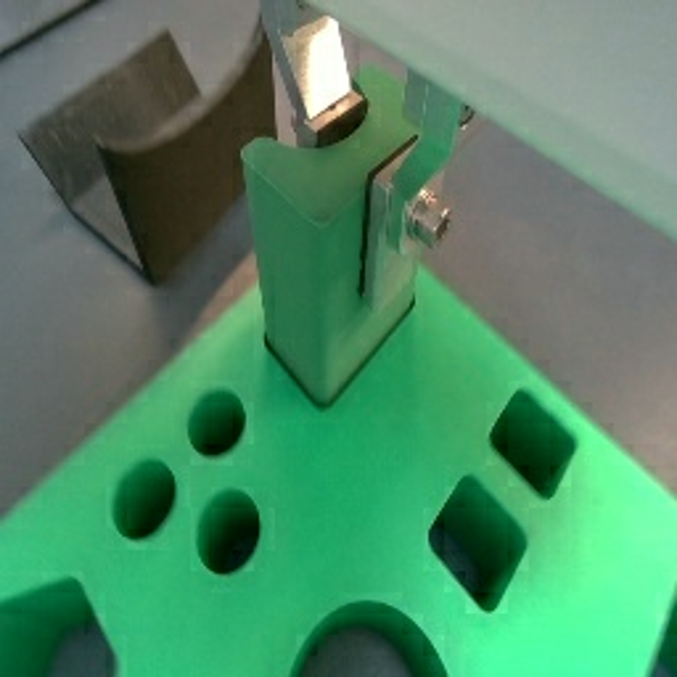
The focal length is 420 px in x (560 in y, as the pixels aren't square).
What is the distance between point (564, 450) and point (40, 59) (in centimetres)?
43.8

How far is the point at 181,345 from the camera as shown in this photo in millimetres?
231

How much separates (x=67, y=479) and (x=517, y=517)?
0.527 ft

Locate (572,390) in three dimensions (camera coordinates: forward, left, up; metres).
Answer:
(0.226, -0.133, -0.020)

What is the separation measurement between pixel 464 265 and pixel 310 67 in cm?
16.9

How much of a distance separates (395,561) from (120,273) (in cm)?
20.7

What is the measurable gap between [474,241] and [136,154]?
0.670 ft

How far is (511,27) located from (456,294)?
7.84 inches

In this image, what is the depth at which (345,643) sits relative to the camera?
0.539 feet

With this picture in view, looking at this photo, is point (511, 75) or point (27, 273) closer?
point (511, 75)

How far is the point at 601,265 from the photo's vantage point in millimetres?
267

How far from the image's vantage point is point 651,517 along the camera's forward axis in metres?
0.15

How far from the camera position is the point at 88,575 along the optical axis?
13.4 centimetres

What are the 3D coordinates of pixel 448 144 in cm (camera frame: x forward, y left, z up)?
(9.9, -2.8, 3.6)

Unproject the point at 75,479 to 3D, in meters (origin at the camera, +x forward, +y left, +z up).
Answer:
(0.147, 0.091, -0.037)

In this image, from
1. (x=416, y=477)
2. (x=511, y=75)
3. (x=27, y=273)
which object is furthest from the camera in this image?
(x=27, y=273)

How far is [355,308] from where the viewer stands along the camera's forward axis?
0.479 ft

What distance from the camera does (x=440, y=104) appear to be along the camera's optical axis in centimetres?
9.6

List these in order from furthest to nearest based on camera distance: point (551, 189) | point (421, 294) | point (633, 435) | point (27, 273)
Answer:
point (551, 189) → point (27, 273) → point (633, 435) → point (421, 294)

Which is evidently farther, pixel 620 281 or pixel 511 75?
pixel 620 281

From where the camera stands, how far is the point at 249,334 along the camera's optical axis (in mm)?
176

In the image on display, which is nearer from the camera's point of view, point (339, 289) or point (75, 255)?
point (339, 289)

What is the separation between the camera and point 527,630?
0.429 feet
